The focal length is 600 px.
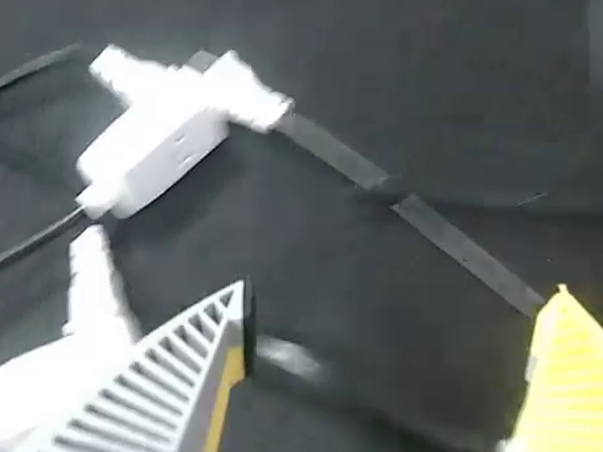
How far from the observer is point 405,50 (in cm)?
26.9

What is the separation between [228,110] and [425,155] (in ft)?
0.275

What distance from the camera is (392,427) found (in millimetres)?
199

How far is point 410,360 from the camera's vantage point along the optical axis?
208 mm

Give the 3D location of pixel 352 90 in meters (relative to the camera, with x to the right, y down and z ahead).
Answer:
(0.022, -0.060, 0.261)

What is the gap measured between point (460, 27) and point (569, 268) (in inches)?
4.83

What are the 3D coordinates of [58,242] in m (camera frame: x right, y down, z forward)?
(-0.097, 0.007, 0.238)

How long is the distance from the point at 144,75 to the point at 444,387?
0.165 meters

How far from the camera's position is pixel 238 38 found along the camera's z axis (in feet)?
0.912

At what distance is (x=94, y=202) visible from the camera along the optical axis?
0.223m

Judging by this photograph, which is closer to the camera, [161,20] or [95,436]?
[95,436]

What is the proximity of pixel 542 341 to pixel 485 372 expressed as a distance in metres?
0.102

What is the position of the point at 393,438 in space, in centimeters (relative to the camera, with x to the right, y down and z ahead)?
(3.0, 6.9, 19.8)

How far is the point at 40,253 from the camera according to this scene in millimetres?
237

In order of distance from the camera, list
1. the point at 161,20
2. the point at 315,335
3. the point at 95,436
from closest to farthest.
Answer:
1. the point at 95,436
2. the point at 315,335
3. the point at 161,20

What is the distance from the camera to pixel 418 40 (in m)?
0.272

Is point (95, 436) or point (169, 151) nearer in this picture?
point (95, 436)

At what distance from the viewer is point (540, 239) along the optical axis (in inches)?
8.87

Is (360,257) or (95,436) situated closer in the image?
(95,436)

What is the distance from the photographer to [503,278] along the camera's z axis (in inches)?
8.64

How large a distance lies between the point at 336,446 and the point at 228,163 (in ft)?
0.385

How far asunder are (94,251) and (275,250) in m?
0.067

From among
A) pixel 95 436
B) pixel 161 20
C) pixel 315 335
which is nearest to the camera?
pixel 95 436
